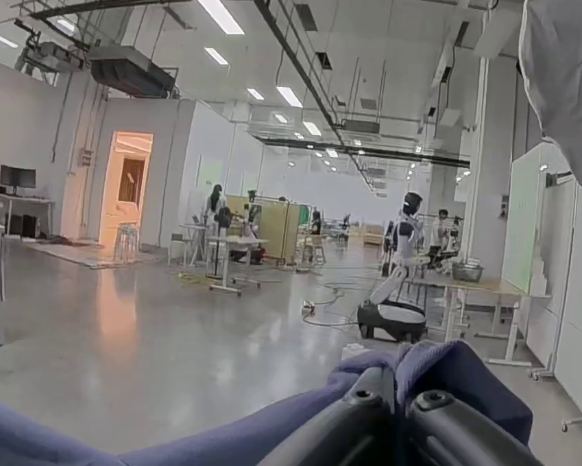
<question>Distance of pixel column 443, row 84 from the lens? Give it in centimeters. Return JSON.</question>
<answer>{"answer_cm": 641.1}</answer>
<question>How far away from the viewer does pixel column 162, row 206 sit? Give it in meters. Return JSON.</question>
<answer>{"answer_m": 7.057}</answer>
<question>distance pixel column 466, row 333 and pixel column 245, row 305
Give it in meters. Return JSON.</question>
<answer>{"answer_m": 2.706}</answer>
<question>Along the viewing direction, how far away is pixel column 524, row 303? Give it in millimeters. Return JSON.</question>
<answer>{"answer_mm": 3660}</answer>
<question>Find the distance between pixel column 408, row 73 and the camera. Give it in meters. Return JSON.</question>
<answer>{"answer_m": 6.956}</answer>
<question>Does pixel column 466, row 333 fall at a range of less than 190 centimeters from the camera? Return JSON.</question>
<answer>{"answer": false}</answer>
